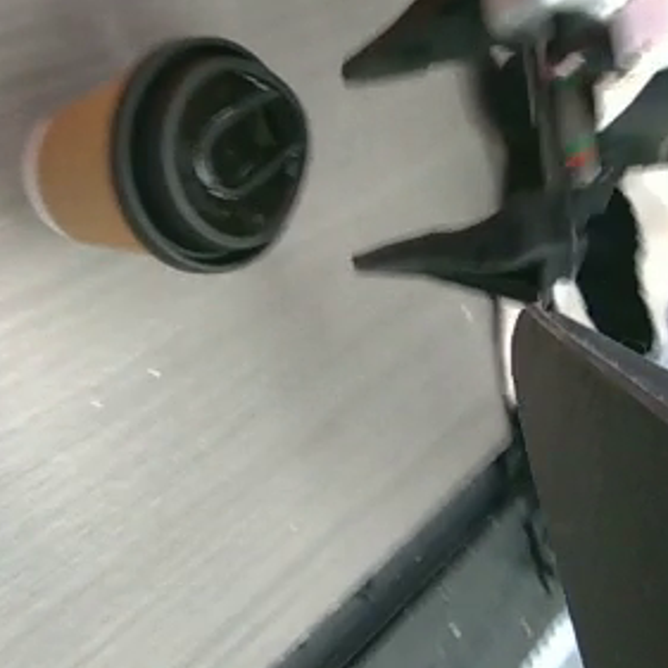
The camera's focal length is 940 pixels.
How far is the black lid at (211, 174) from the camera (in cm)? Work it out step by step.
True span ~ 8.4 cm
Edge pixels: (211, 41), (211, 269)
Span in pixels = 269 - 41 = 228 px
Distance = focal length * true span / span in pixels = 940 * 8.4 / 228 = 34.6 cm
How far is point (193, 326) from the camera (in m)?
0.457
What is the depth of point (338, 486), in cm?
52.0
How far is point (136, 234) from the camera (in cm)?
33.3
